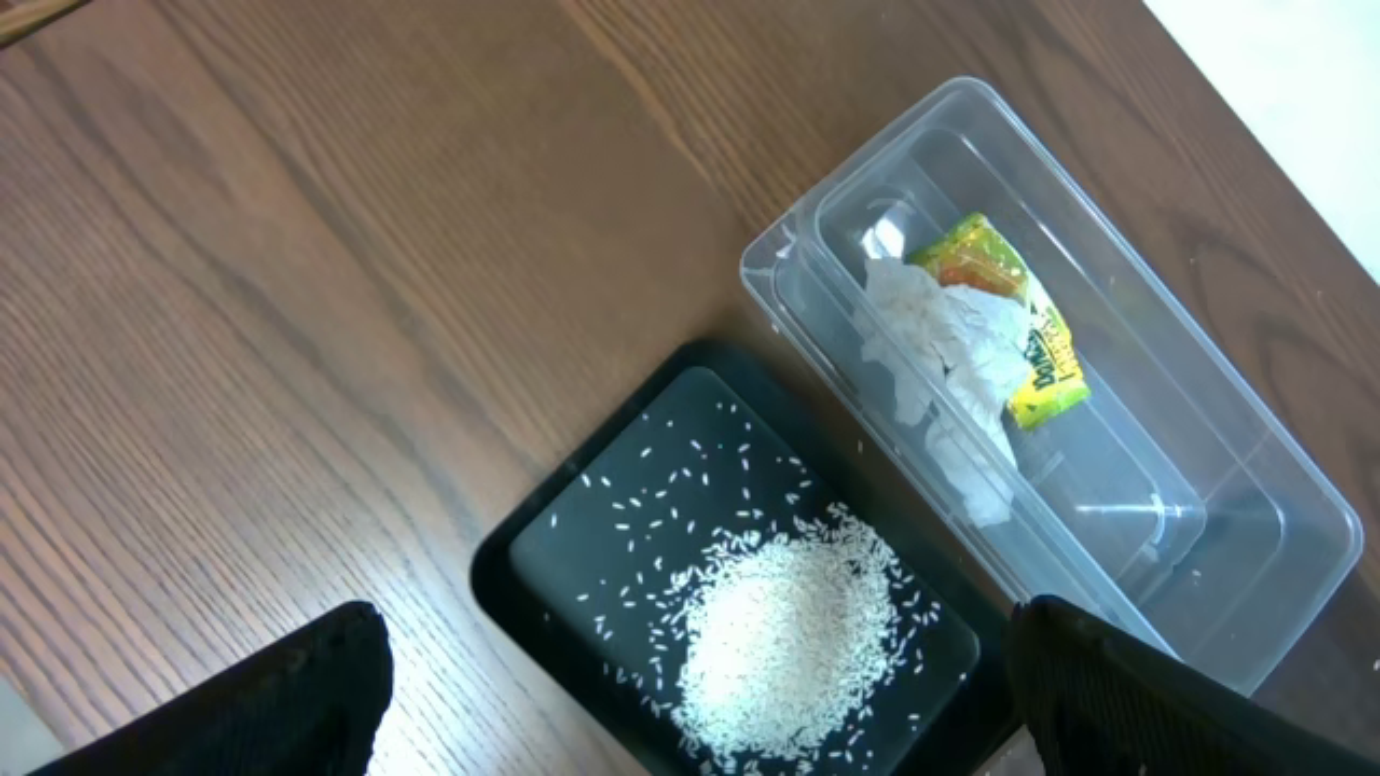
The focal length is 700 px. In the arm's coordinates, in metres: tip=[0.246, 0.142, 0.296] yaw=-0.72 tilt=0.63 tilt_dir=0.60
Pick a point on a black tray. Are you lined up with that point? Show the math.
Black tray: at (712, 402)
Spot straight below the gripper: (593, 528)
Error right in the image ~ 0.067 m
Error up in the image ~ 0.074 m
Image right, in the arm's axes = (cos(yaw), sin(yaw)) = (cos(-0.72), sin(-0.72)) = (0.752, -0.659)
Image up, in the arm's axes = (-sin(yaw), cos(yaw)) = (0.659, 0.752)
Move = error right * image right + error up * image up = 0.067 * (0.752, -0.659) + 0.074 * (0.659, 0.752) = (0.099, 0.011) m
Goal = tip + move = (0.246, 0.142) + (0.099, 0.011) = (0.345, 0.153) m
Length of the move = sqrt(0.099**2 + 0.011**2) = 0.100 m
Lined up (within 0.02 m)? 0.100 >= 0.02, so no
